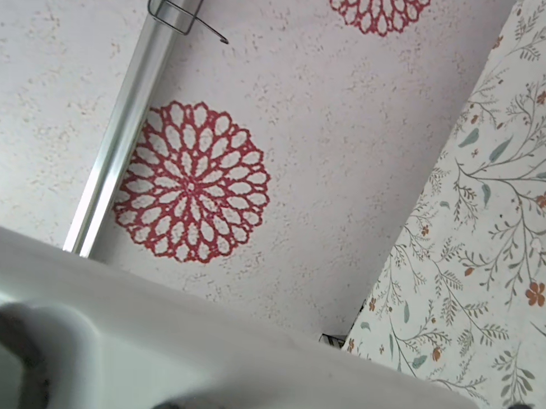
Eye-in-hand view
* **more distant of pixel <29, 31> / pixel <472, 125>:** Pixel <29, 31>
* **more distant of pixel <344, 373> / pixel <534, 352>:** Pixel <534, 352>
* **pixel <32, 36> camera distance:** 0.490 m
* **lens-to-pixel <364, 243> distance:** 0.572 m
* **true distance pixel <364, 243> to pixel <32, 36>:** 0.479 m
